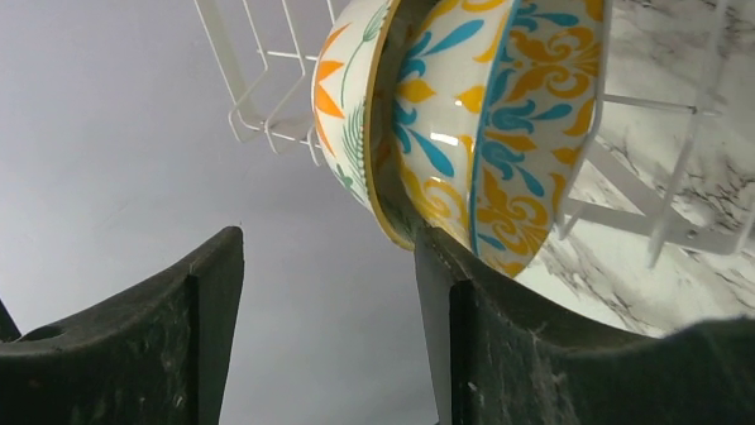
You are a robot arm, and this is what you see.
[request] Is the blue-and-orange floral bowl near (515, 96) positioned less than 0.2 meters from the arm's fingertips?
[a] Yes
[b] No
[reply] a
